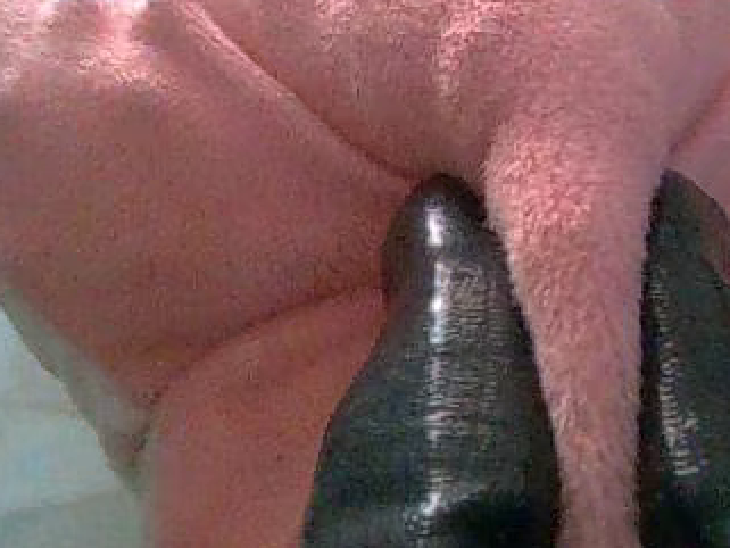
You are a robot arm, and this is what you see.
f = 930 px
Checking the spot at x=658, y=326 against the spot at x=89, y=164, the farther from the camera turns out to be the spot at x=89, y=164.
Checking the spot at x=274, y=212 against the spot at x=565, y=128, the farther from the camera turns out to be the spot at x=274, y=212.
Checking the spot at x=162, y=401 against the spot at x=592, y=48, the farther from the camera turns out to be the spot at x=162, y=401.
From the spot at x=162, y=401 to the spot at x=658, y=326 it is 7.2 cm.
